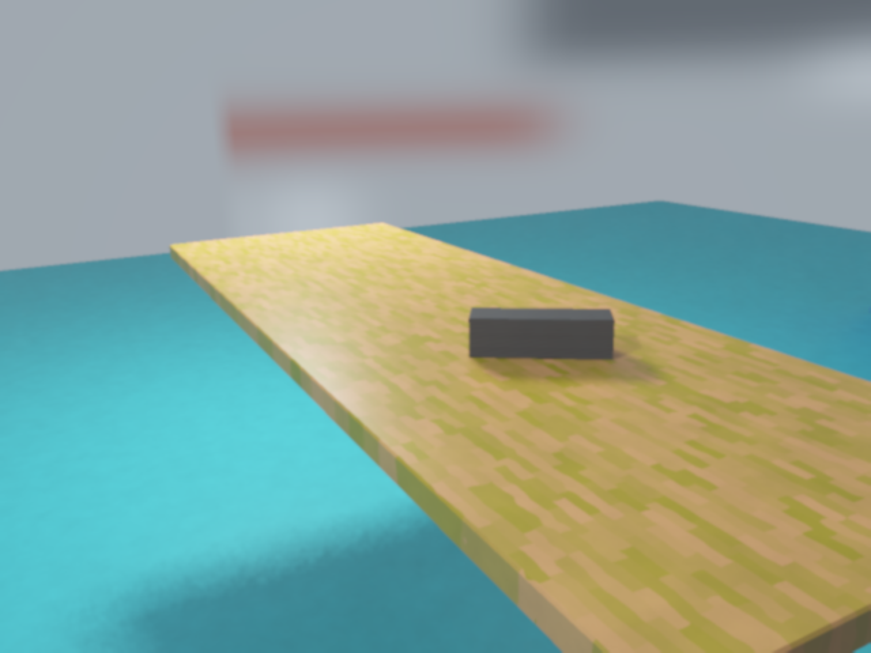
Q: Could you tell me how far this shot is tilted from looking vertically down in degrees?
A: 73
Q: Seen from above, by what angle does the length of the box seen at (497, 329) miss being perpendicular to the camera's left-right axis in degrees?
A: 83
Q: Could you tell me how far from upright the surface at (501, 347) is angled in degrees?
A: 0
